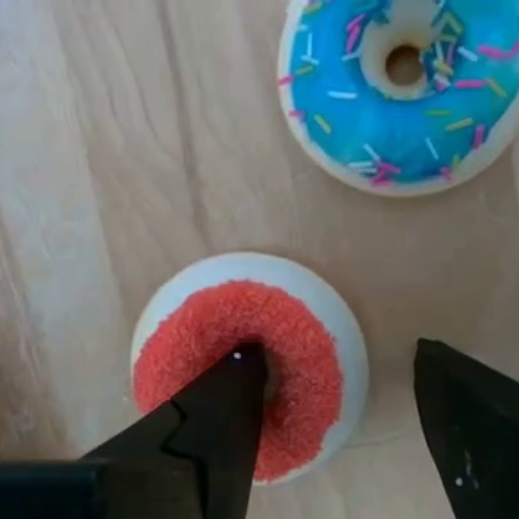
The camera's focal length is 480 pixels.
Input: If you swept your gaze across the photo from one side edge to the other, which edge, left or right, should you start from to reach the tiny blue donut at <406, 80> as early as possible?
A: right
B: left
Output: A
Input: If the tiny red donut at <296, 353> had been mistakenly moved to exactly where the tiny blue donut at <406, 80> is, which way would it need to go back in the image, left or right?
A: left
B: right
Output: A
